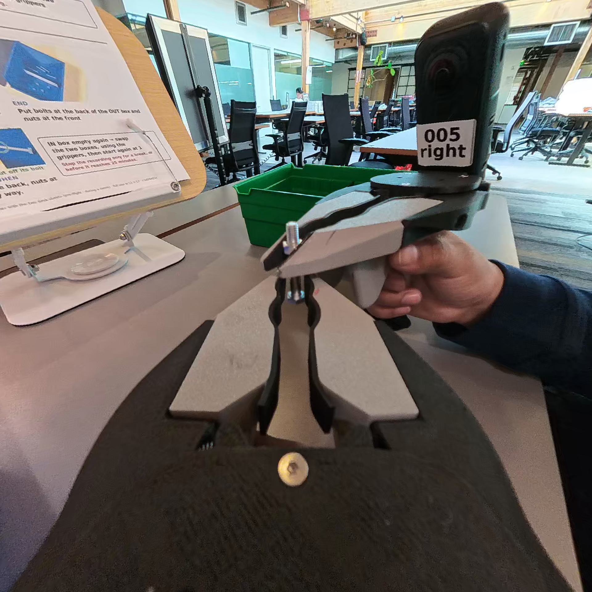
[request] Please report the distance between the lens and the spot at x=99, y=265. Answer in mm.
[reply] 379 mm.
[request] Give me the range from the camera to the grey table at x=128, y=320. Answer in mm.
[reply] 298 mm.
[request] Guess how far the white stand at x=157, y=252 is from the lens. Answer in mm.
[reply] 429 mm.
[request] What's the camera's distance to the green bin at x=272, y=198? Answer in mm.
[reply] 370 mm.
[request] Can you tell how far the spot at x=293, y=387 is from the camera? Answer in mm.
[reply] 225 mm.
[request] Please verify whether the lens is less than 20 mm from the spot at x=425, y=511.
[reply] No.
